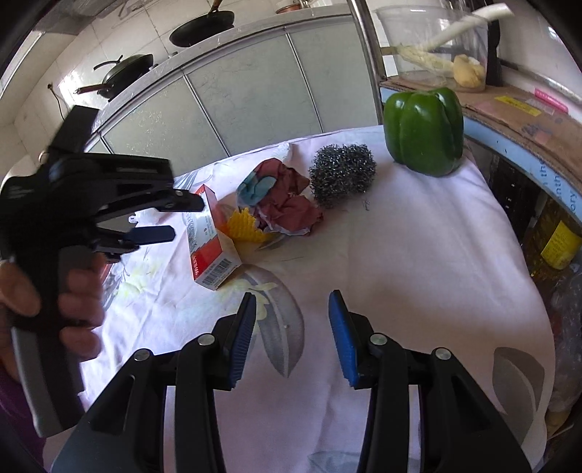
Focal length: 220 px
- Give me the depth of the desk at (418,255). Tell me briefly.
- Maybe 145 mm.
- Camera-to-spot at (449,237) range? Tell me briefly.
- Around 141 mm.
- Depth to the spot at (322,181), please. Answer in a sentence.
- That's 190 mm.
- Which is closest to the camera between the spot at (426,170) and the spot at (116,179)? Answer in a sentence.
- The spot at (116,179) is nearer the lens.
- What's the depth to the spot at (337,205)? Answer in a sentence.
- That's 204 mm.
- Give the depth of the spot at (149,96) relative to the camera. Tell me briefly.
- Somewhere near 540 mm.
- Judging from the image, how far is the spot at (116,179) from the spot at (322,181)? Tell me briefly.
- Close to 159 mm.
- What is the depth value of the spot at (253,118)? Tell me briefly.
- Approximately 742 mm.
